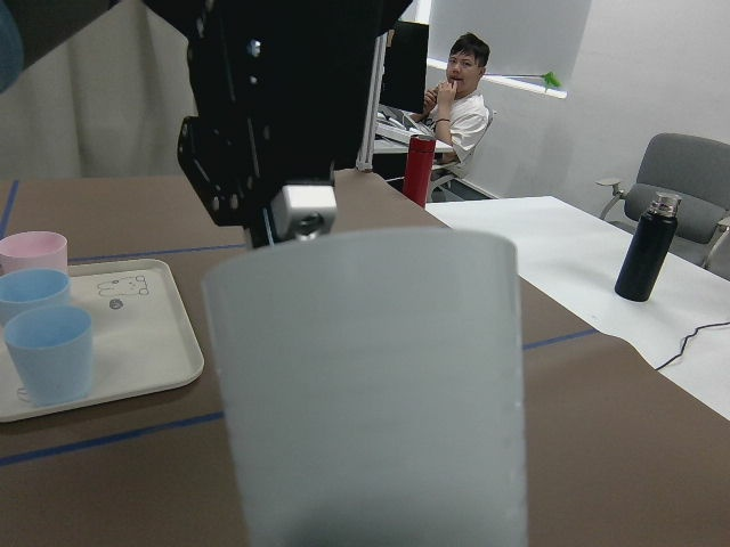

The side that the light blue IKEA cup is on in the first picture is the left.
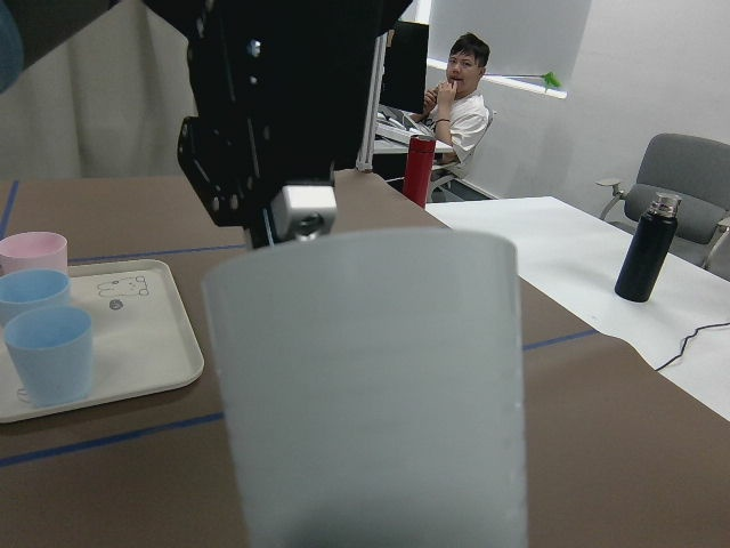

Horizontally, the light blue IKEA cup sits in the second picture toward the left.
